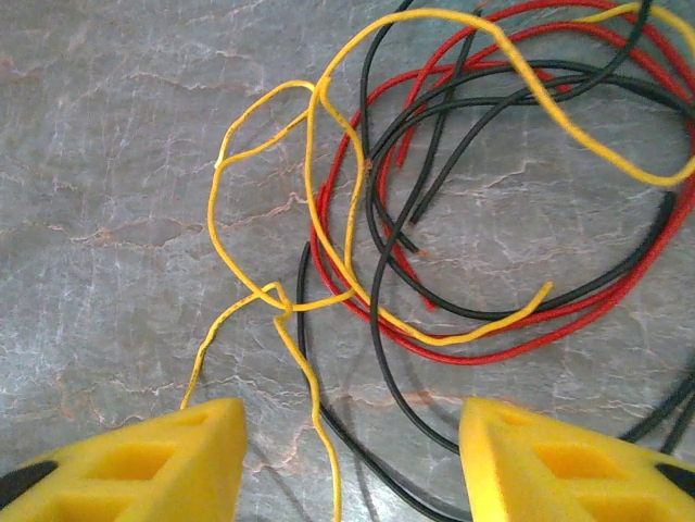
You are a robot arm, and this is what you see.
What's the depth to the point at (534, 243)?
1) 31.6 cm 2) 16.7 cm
2
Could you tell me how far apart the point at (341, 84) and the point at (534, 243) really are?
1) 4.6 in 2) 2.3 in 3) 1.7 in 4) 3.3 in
1
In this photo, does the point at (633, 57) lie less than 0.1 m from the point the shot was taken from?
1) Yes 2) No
2
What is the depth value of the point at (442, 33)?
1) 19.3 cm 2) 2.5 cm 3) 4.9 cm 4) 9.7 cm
1
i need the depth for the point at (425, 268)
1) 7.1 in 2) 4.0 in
1
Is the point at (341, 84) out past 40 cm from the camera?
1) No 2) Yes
1
